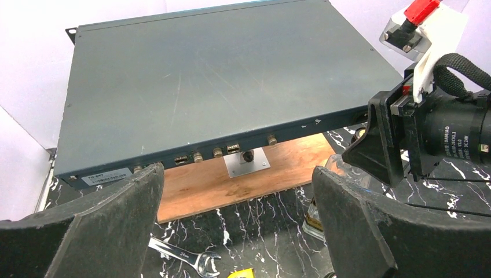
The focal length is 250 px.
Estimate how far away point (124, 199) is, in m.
0.099
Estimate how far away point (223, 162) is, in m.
0.608
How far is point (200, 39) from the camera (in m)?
0.387
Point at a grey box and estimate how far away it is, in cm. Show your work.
Pixel: (200, 80)
Opposite edges: (64, 111), (367, 41)
Size in pixels = sqrt((367 - 64)**2 + (111 - 41)**2) = 311 px
Actual size ~ 43.5 cm
Distance from the camera = focal length * actual size / size in pixels = 250 * 43.5 / 311 = 35.0 cm
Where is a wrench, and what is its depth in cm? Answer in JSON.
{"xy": [198, 260], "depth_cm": 47.3}
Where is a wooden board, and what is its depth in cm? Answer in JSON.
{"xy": [201, 189], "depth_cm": 56.3}
